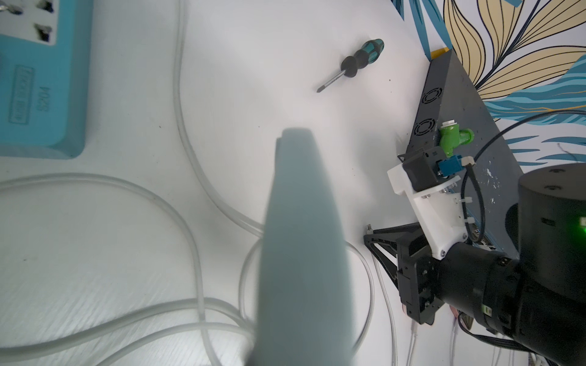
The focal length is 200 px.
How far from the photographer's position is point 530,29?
0.39 metres

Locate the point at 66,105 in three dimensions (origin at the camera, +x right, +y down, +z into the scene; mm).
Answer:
(-145, -47, 131)

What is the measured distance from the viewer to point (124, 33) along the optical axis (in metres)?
0.17

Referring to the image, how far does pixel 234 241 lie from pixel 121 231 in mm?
88

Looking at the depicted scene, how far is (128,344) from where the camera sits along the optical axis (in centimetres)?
15.1

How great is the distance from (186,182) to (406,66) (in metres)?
0.46

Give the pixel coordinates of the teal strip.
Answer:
(40, 95)

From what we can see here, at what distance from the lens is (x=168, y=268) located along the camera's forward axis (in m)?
0.17

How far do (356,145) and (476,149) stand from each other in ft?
1.07

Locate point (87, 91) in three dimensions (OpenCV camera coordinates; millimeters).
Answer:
(-159, -66, 159)

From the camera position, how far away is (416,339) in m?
0.32

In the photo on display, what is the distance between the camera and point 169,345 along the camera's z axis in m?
0.16

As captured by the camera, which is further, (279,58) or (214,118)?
(279,58)

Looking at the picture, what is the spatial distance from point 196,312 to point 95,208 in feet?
0.36

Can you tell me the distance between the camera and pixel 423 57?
45.9 centimetres

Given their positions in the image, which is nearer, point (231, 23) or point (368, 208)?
point (231, 23)

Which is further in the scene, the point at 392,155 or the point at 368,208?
the point at 392,155

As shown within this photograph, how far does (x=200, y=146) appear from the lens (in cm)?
19.4
